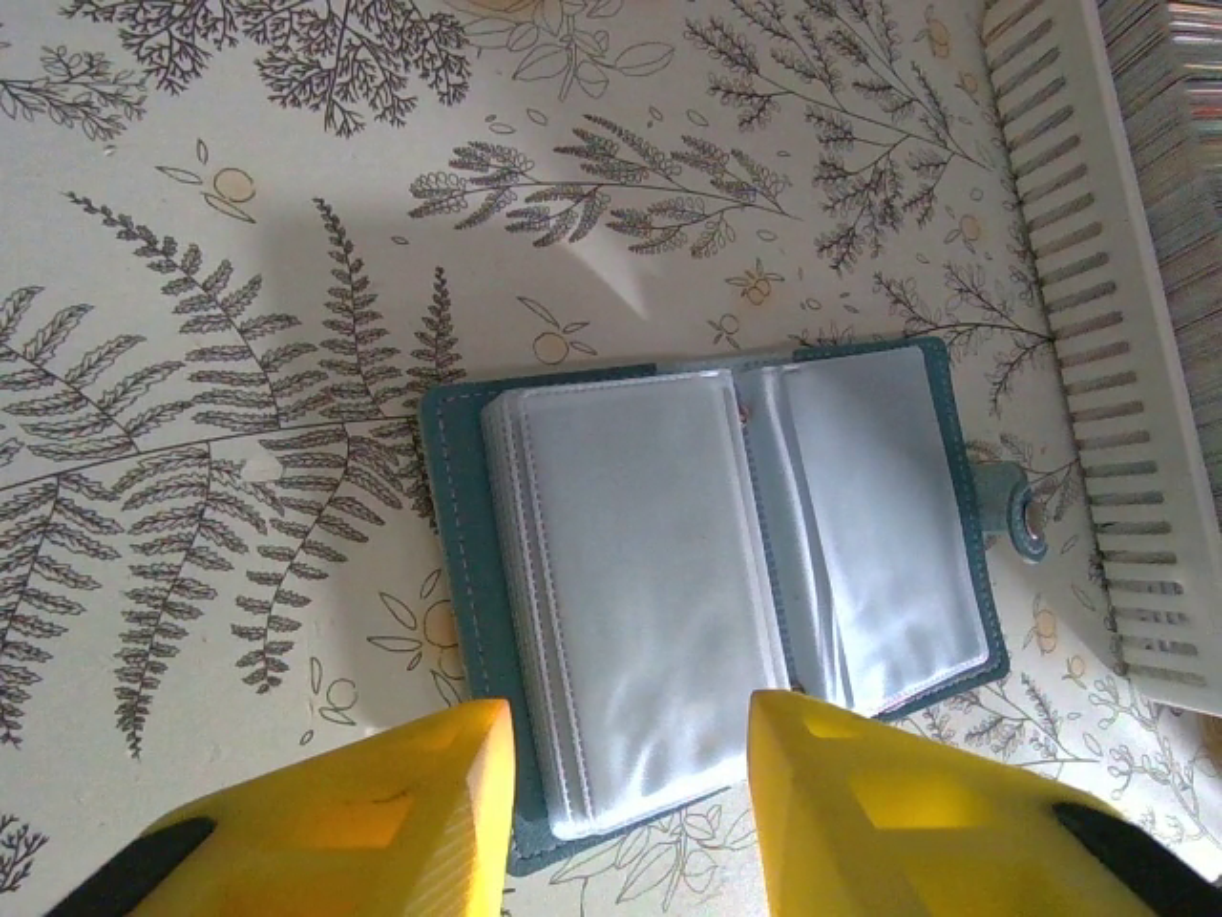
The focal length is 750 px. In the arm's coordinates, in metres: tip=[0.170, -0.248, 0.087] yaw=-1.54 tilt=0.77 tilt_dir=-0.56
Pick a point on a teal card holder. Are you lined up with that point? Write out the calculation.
Teal card holder: pixel (453, 574)
Going straight down, the gripper lands at: (475, 676)
Gap right in the image ~ -0.005 m
Gap up in the image ~ 0.021 m
Image right, in the arm's axes = (cos(yaw), sin(yaw)) = (cos(-1.54), sin(-1.54)) = (0.031, -1.000)
Image up, in the arm's axes = (-sin(yaw), cos(yaw)) = (1.000, 0.031)
Move = gap right * image right + gap up * image up = -0.005 * (0.031, -1.000) + 0.021 * (1.000, 0.031) = (0.021, 0.006) m
Target = tip + move = (0.170, -0.248) + (0.021, 0.006) = (0.191, -0.242) m
Distance to move = sqrt(0.021**2 + 0.006**2) = 0.022 m
Lined up (within 0.02 m)? 0.022 >= 0.02, so no
